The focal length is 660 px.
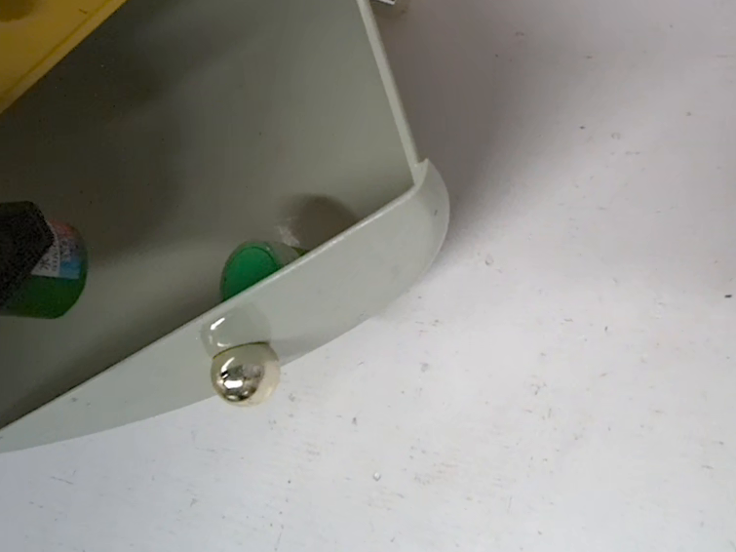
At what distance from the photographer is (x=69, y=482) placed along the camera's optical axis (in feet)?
1.334

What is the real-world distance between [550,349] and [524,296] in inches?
0.89

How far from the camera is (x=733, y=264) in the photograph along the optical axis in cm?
20.8

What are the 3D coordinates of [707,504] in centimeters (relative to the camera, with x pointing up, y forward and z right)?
(-7.5, 20.4, 11.7)

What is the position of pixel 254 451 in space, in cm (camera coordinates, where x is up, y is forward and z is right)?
(-7.6, 33.2, -4.7)

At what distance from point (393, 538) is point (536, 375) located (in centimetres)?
9.0

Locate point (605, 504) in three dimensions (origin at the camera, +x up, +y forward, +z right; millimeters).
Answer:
(-79, 227, 87)

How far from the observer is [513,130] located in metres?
0.269

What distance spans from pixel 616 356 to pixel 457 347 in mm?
68

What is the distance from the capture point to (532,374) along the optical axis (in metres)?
0.251

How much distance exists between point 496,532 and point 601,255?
0.359 ft

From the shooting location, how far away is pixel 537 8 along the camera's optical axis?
0.884 feet

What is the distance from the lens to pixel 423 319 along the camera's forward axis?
0.932 ft

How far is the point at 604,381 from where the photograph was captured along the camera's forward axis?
233 mm

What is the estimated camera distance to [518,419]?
25.3 centimetres

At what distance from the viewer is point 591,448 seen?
0.233 m
